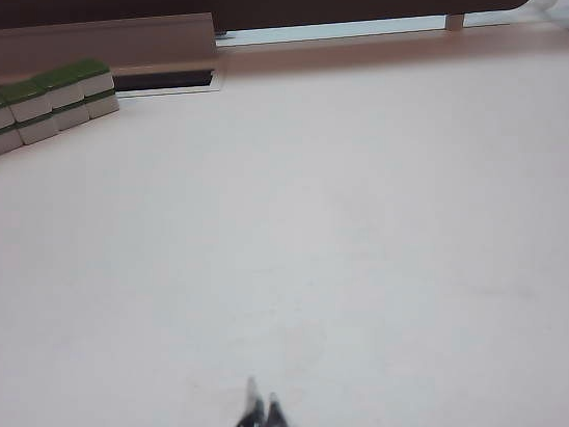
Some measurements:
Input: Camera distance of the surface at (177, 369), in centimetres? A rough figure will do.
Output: 24cm
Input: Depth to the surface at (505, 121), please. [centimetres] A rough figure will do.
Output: 42cm
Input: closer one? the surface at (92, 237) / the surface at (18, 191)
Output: the surface at (92, 237)
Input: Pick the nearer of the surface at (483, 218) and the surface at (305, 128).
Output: the surface at (483, 218)
